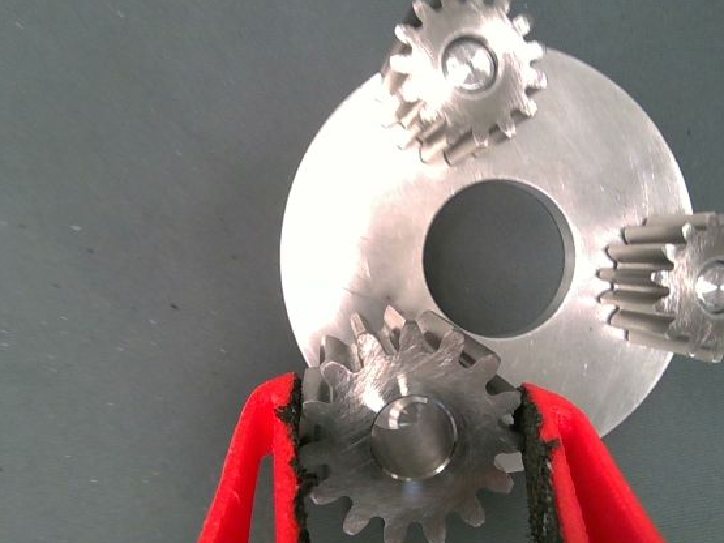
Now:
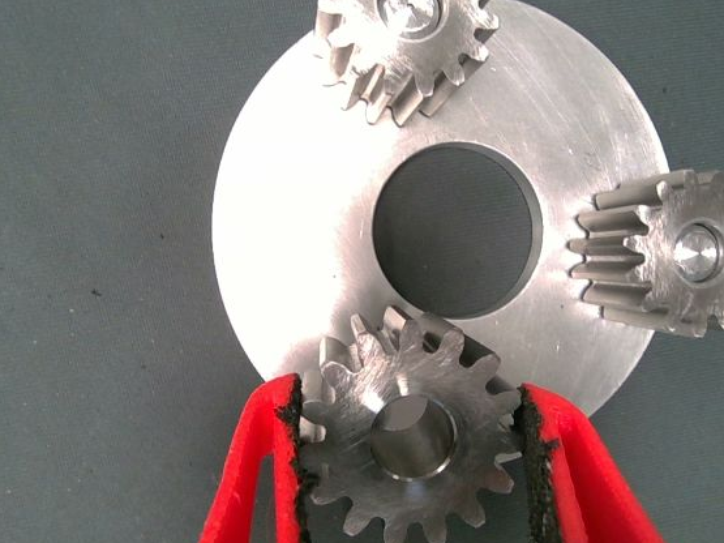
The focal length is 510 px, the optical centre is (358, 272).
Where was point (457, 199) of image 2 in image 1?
[497, 229]
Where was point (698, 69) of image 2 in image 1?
[720, 114]
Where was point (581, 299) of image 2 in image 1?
[608, 323]
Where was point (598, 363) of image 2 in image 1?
[621, 381]
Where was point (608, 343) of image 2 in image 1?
[631, 363]
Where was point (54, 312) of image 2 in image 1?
[137, 323]
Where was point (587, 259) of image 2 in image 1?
[615, 287]
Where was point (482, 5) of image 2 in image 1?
[532, 66]
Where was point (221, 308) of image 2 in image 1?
[284, 323]
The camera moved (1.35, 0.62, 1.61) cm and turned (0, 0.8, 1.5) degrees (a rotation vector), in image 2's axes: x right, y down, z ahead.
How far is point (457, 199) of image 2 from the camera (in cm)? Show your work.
Same point in image 1: (497, 229)
Lens distortion: small
Without the rotation = (497, 229) rotated by (0, -0.8, -1.5) degrees = (488, 226)
Shift in x = 488 - 457 = 31 px
Pixels from centre = 488 - 358 = 130 px
Depth = (focal length * move right - pixels from centre * move ahead) / shift = (510 * 1.35 - 130 * 1.61) / 31 = (688.5 - 209.3) / 31 = 479.2 / 31 = 15.5 cm
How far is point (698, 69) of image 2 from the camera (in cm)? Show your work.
Same point in image 1: (720, 114)
Lens distortion: small
Without the rotation = (720, 114) rotated by (0, -0.8, -1.5) degrees = (705, 106)
Shift in y = 106 - 69 = 37 px
Pixels from centre = 106 - 272 = -166 px
Depth = (focal length * move down - pixels from centre * move ahead) / shift = (510 * 0.62 - (-166) * 1.61) / 37 = (316.2 - (-267.26)) / 37 = 583.46 / 37 = 15.8 cm
